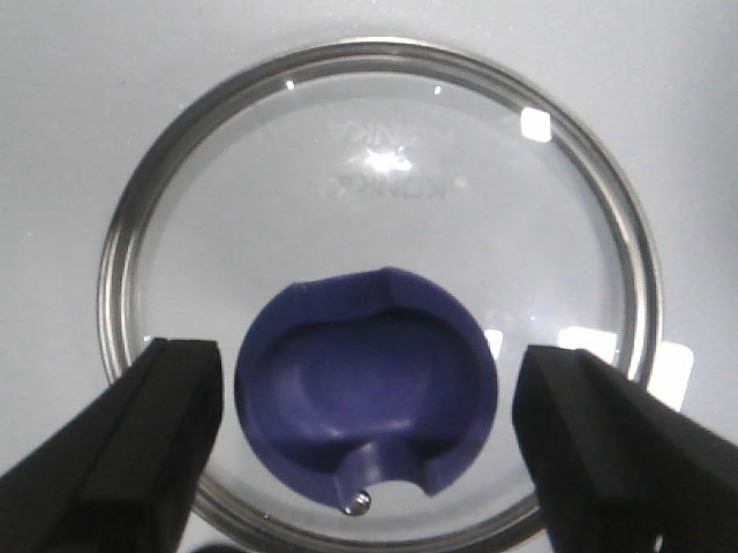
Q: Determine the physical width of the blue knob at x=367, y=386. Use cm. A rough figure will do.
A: approx. 6 cm
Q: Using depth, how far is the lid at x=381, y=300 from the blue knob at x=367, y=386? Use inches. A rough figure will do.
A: approx. 1 in
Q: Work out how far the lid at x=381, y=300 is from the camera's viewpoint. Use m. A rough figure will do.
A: approx. 0.13 m
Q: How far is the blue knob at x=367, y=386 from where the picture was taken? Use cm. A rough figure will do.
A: approx. 14 cm
